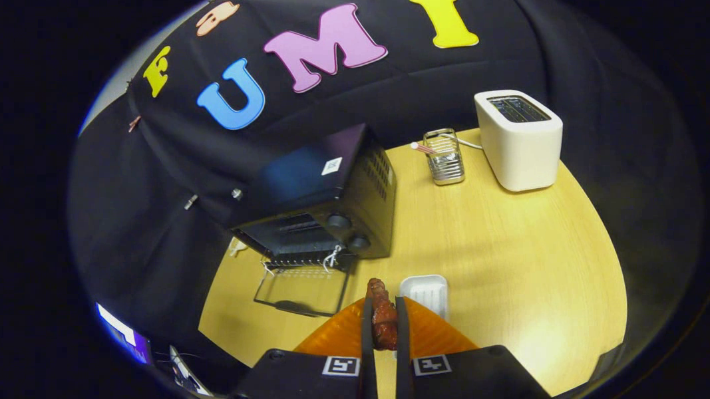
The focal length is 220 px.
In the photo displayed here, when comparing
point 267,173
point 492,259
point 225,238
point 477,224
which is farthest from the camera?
point 225,238

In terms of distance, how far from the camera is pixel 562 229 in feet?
0.777

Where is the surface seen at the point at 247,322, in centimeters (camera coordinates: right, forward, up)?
(-31.3, 45.2, -37.5)

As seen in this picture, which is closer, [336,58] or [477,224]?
[477,224]

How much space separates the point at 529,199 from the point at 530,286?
19.7 centimetres

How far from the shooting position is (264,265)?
476mm

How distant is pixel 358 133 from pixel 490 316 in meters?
0.426

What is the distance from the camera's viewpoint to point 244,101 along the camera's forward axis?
0.692 metres

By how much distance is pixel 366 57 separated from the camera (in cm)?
54.2

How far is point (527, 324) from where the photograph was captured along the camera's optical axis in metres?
0.177

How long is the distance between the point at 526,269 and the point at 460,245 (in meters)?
0.128

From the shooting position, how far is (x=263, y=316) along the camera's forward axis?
43.9cm

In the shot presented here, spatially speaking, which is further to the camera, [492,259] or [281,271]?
[281,271]

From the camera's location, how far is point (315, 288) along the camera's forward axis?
41.1 centimetres

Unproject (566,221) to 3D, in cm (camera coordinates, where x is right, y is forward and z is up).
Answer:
(36.0, 23.9, -3.7)

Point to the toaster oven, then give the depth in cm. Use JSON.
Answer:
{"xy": [323, 203], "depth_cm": 29.0}

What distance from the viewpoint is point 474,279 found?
0.281m

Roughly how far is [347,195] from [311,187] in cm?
6.7
